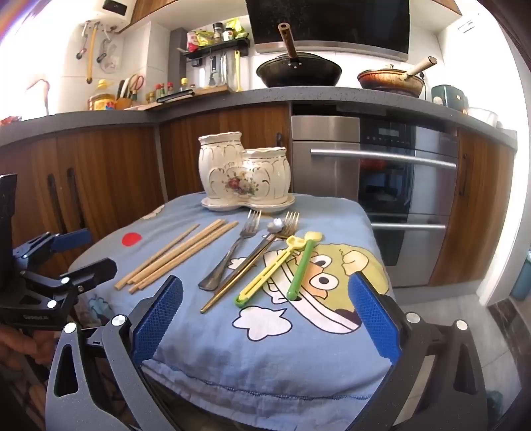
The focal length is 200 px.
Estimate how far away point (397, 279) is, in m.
0.650
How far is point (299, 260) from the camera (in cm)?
23.2
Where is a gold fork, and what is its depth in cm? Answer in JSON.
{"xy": [292, 217], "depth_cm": 32.6}
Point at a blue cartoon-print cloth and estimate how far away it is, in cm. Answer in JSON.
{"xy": [279, 364], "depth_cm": 11.2}
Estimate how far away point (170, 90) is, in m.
0.853
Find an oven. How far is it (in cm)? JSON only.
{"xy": [397, 169], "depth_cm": 51.7}
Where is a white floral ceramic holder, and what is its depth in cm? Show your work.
Pixel: (236, 177)
Edge pixels: (199, 172), (289, 167)
Size in pixels = sqrt((289 - 199)^2 + (172 - 167)^2) = 90 px
Actual size: about 16.5 cm
Depth = focal length * actual size / size in pixels = 200 * 16.5 / 90 = 36.7 cm
